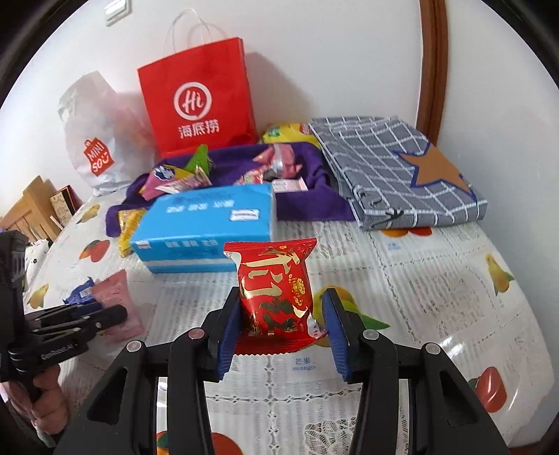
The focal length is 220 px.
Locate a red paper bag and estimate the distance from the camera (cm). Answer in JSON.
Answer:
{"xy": [199, 105], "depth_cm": 34.8}

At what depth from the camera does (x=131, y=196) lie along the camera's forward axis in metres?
0.306

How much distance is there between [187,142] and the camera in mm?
407

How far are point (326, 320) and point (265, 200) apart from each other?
5.55 inches

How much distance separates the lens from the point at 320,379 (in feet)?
0.444

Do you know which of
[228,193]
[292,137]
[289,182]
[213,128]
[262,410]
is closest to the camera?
[262,410]

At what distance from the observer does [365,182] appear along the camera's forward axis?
26.0cm

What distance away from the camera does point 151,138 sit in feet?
1.374

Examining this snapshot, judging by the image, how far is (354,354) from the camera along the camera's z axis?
0.068 meters

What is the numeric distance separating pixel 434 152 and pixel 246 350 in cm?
46.7

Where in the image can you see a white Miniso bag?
(94, 140)

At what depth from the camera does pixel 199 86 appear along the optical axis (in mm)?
319

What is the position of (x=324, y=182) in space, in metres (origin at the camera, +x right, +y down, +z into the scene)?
(0.052, -0.073, 0.275)

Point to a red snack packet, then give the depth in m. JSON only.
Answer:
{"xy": [276, 291], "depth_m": 0.105}

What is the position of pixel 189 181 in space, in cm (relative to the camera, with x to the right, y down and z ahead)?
(-14.2, -8.5, 29.5)

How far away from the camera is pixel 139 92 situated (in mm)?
369

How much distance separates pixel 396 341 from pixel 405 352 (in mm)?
105

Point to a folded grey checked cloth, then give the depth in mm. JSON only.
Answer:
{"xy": [395, 168], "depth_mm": 331}

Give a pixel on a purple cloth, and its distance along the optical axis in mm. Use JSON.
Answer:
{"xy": [307, 203], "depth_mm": 262}

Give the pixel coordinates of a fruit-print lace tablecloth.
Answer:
(437, 287)

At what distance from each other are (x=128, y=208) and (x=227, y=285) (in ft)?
0.770

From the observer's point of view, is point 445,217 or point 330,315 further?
point 445,217

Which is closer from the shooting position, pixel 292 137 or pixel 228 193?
pixel 228 193
